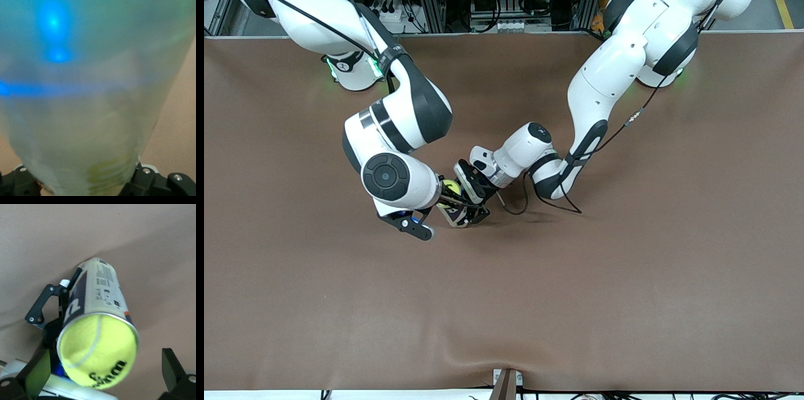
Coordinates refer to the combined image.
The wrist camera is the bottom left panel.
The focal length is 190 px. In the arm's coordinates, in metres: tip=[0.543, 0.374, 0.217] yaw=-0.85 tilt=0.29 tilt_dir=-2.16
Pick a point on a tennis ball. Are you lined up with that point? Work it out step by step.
Tennis ball: pixel (98, 350)
Where the gripper would land: (106, 351)
Offset right in the picture ≈ -0.006 m
Offset up in the picture ≈ 0.012 m
Picture right, in the arm's axes = (cos(yaw), sin(yaw)) = (cos(-0.85), sin(-0.85)) = (0.660, -0.751)
Picture up, in the arm's axes = (-sin(yaw), cos(yaw)) = (0.751, 0.660)
Move = offset right × picture right + offset up × picture up = -0.006 × (0.660, -0.751) + 0.012 × (0.751, 0.660) = (0.005, 0.012) m
New position = tip + move = (0.543, 0.374) + (0.005, 0.012) = (0.548, 0.386) m
Length of the move = √(0.005² + 0.012²) = 0.013 m
Lined up (within 0.02 m)? 0.013 < 0.02, so yes
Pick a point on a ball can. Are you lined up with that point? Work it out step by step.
Ball can: pixel (100, 293)
Where the gripper would land: (106, 351)
Offset right in the picture ≈ -0.004 m
Offset up in the picture ≈ 0.034 m
Picture right, in the arm's axes = (cos(yaw), sin(yaw)) = (cos(-0.85), sin(-0.85)) = (0.660, -0.751)
Picture up, in the arm's axes = (-sin(yaw), cos(yaw)) = (0.751, 0.660)
Move = offset right × picture right + offset up × picture up = -0.004 × (0.660, -0.751) + 0.034 × (0.751, 0.660) = (0.023, 0.025) m
New position = tip + move = (0.543, 0.374) + (0.023, 0.025) = (0.566, 0.399) m
Length of the move = √(0.023² + 0.025²) = 0.034 m
Lined up (within 0.02 m)? 0.034 ≥ 0.02, so no
